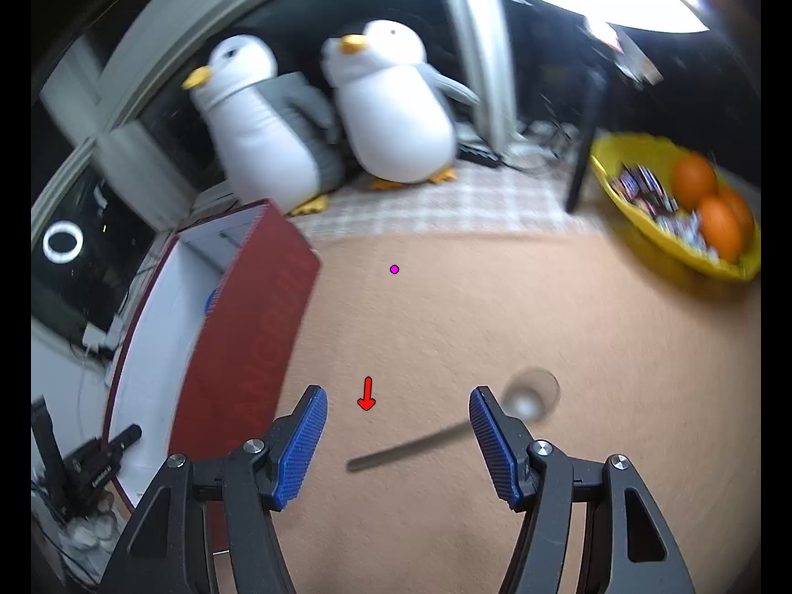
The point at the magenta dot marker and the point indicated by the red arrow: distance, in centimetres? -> ~13.0 centimetres.
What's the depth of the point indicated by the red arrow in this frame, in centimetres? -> ~20.8 centimetres.
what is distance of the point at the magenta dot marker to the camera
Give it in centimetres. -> ~27.0 centimetres.
